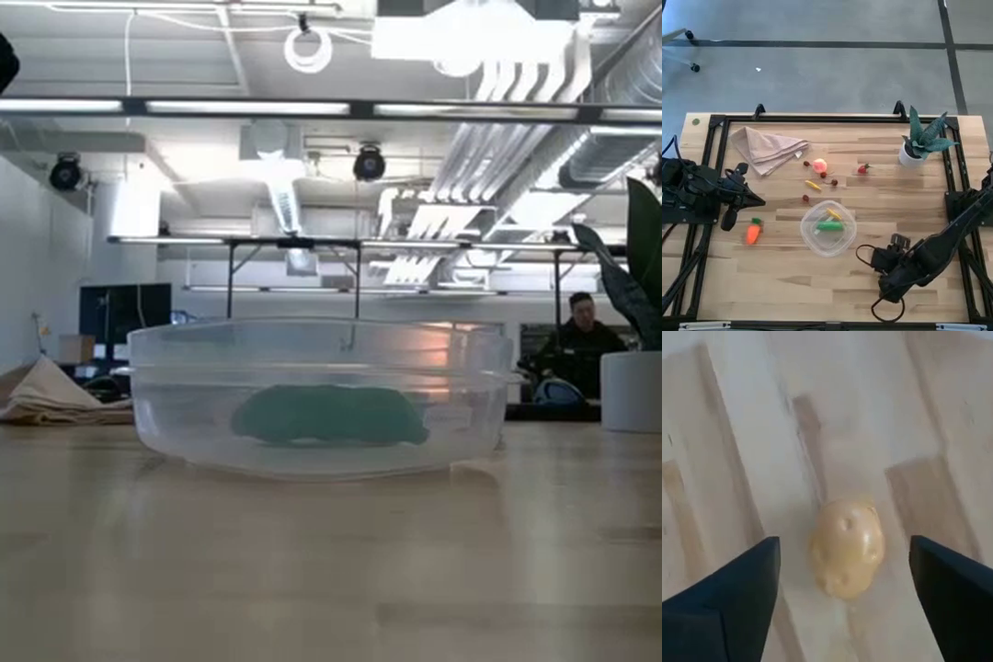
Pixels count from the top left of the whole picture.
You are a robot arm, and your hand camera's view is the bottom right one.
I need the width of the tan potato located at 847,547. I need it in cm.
4
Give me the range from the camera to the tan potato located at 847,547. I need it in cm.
17
